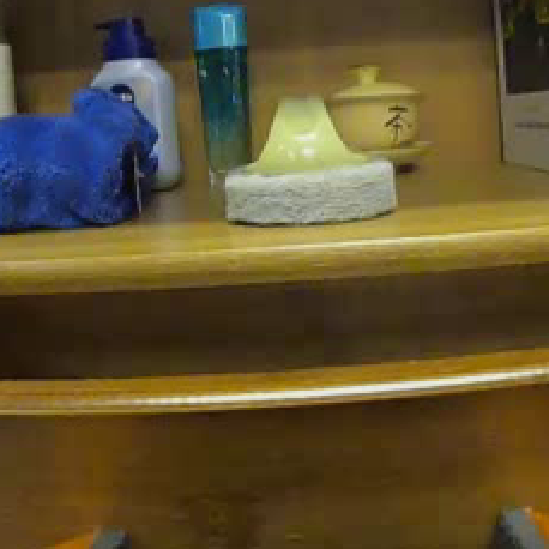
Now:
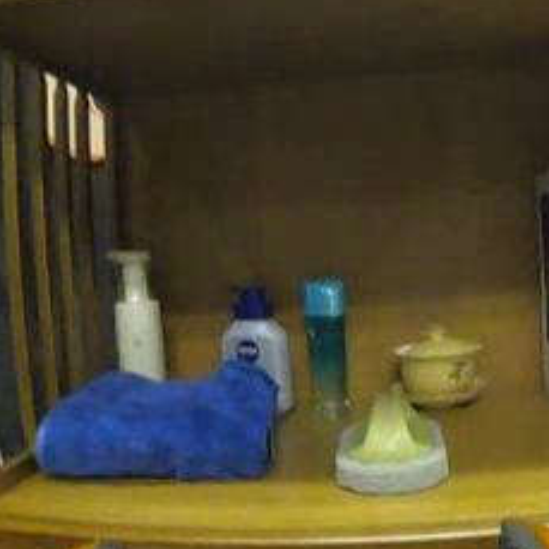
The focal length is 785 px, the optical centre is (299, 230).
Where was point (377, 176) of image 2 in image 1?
out of view
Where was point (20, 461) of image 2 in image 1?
out of view
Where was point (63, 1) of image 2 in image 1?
out of view
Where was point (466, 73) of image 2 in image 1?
out of view
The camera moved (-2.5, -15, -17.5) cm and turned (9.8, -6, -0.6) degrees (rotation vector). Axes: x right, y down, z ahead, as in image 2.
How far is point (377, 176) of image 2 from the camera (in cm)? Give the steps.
In image 1: out of view, so can't triangulate
Depth ≈ 87.6 cm
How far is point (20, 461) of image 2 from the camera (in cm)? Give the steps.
In image 1: out of view, so can't triangulate
Depth ≈ 55.4 cm
